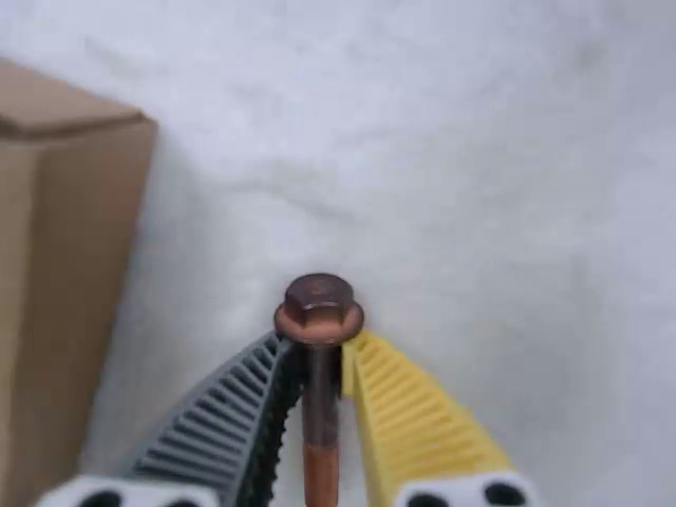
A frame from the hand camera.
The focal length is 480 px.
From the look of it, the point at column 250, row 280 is 0.139 meters from the camera.
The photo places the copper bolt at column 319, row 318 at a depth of 0.116 meters.
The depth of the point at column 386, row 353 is 0.113 meters.
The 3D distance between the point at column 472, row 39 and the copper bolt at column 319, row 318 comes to 0.076 meters.
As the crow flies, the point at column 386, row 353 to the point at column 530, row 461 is 0.074 meters.
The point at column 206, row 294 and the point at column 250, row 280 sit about 0.014 meters from each other.
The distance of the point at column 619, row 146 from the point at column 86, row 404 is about 0.168 meters.
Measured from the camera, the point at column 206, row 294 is 0.141 meters away.
